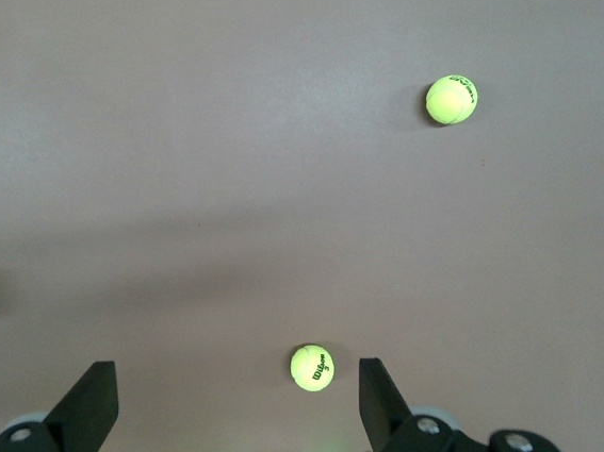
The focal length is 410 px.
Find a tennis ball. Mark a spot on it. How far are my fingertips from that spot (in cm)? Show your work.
Where the fingertips would meet: at (238, 365), depth ≈ 16.4 cm
Tennis ball: at (451, 96), depth ≈ 56.1 cm
Forward = object depth - fingertip depth = 56.1 - 16.4 = 39.7 cm
Right of the fingertips ≈ 26.5 cm
Down from the fingertips ≈ -22.3 cm
Distance = √(forward² + right² + down²) = √(39.7² + 26.5² + (-22.3)²) = 52.7 cm
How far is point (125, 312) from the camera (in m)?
0.68
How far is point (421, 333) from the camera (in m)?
0.68
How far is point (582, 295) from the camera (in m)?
0.67
